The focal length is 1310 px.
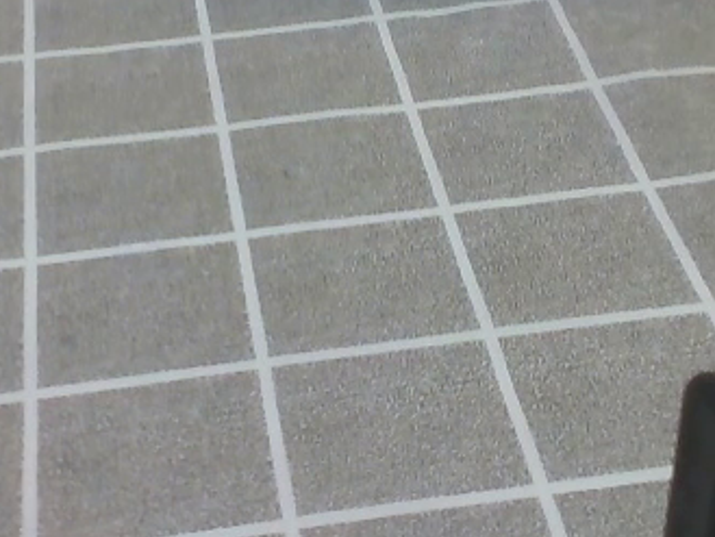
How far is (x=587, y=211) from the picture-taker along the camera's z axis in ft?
1.04

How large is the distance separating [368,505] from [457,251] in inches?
2.85

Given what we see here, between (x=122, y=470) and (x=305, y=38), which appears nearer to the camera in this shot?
(x=122, y=470)

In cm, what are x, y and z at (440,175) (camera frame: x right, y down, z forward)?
(2.0, -2.3, 32.6)

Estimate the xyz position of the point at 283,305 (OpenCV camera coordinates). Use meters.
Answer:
(-0.017, 0.008, 0.297)

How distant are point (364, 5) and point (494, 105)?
56mm

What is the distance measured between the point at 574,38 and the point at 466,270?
0.310 ft

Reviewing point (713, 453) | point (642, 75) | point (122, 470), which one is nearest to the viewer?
point (713, 453)

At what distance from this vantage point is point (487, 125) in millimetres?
339

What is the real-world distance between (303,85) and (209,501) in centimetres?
13.1

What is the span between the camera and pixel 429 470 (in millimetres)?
266

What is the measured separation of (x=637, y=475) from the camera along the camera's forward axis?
266 mm

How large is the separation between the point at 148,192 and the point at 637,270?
118 millimetres

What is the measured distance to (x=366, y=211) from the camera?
0.32m

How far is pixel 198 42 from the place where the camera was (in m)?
0.36

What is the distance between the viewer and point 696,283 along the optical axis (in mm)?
301

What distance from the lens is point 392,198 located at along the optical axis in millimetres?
320

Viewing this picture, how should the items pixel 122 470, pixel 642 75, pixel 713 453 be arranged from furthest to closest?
pixel 642 75, pixel 122 470, pixel 713 453

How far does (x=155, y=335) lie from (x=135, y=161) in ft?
0.19

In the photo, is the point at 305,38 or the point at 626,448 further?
the point at 305,38

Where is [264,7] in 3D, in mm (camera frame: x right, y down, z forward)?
(-27, -75, 375)

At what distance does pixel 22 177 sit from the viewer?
1.071 ft
